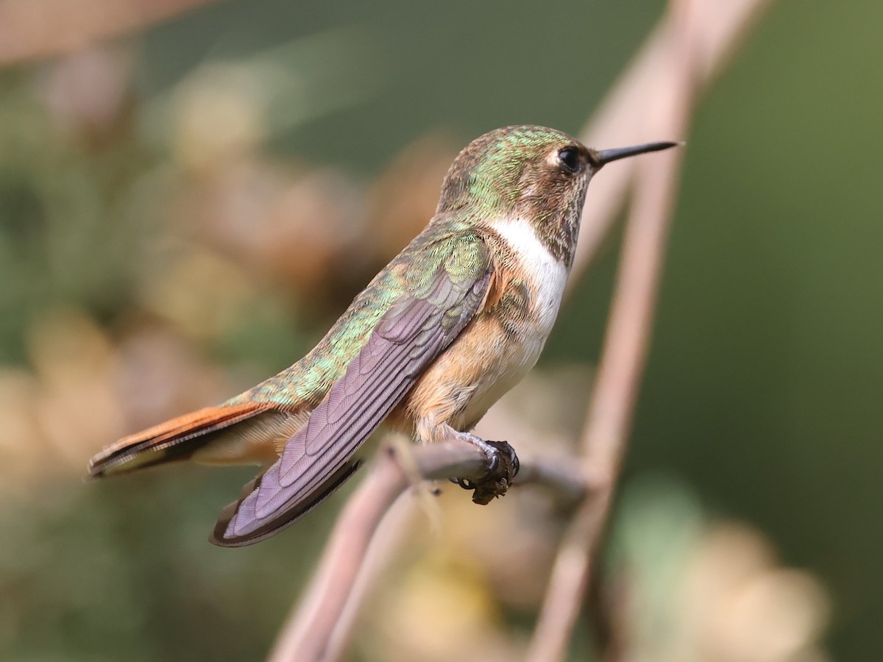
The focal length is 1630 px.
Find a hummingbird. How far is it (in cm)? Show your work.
Pixel: (402, 337)
Endpoints: (213, 531), (676, 143)
Size in the image = sqrt((676 - 213)^2 + (531 - 143)^2) = 604 px
Actual size: about 6.4 cm
Depth = focal length * actual size / size in the image = 1630 * 6.4 / 604 = 17.3 cm
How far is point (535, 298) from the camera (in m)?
0.177
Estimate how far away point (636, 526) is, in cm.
23.1
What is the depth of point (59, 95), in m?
0.219
